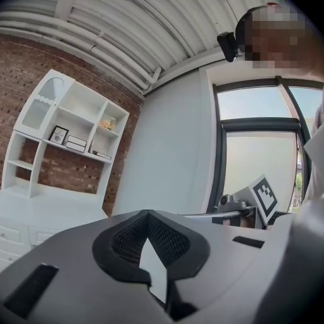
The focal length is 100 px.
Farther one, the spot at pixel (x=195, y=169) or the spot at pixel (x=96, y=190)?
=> spot at pixel (x=96, y=190)
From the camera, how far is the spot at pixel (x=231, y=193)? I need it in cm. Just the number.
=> 82.2
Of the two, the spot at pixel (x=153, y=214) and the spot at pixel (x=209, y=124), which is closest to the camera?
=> spot at pixel (x=153, y=214)
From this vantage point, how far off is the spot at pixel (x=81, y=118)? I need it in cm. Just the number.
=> 67.3
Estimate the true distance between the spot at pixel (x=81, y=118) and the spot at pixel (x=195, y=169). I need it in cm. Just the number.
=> 112.6
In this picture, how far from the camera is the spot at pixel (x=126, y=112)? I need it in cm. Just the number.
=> 104.3
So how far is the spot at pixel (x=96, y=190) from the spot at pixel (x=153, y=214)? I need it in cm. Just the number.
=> 132.4
